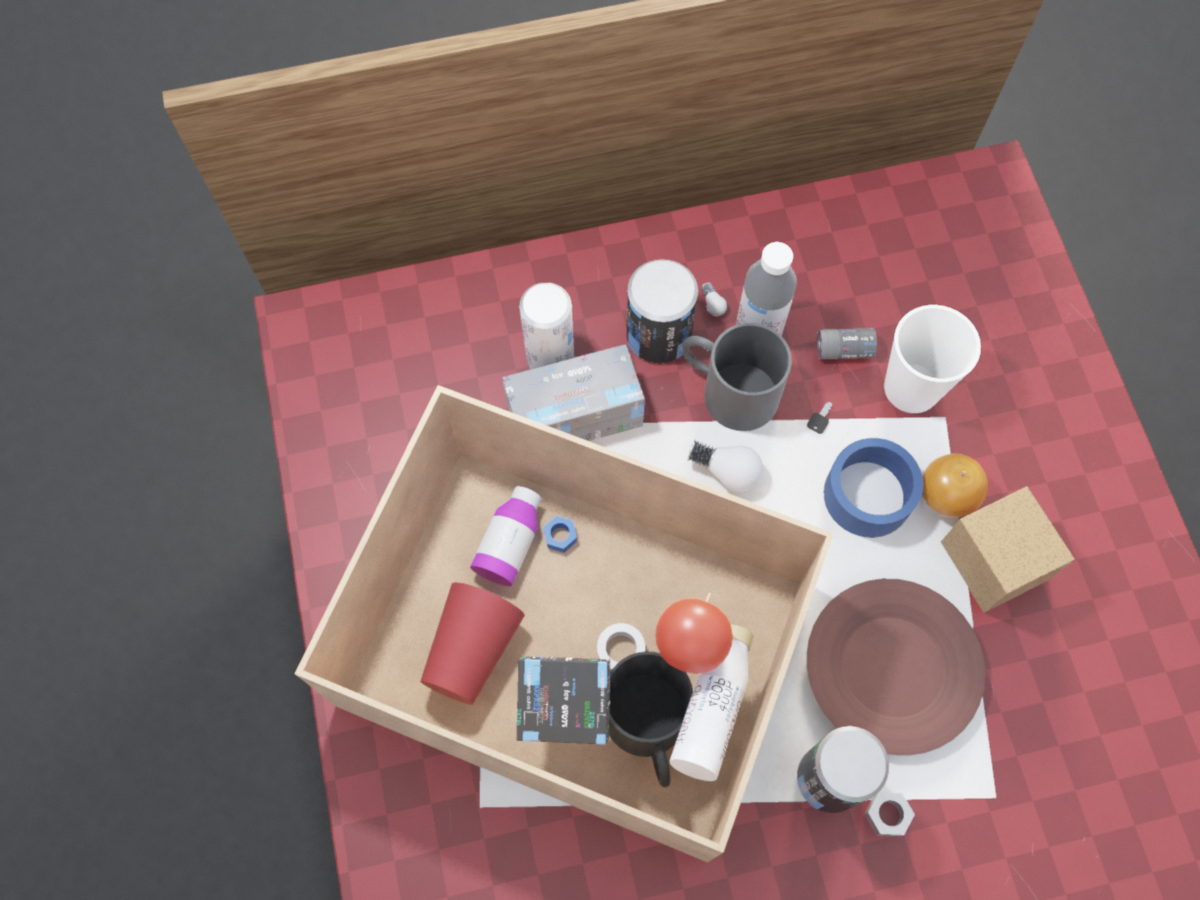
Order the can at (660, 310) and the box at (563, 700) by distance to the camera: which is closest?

the box

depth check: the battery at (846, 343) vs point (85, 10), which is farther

point (85, 10)

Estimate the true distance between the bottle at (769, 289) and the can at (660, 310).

0.11 meters

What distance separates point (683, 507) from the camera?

1.18 meters

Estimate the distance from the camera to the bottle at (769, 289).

1.24 meters

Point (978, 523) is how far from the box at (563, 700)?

0.45 meters

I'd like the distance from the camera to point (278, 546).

2.10 meters

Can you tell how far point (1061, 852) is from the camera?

1.16 meters

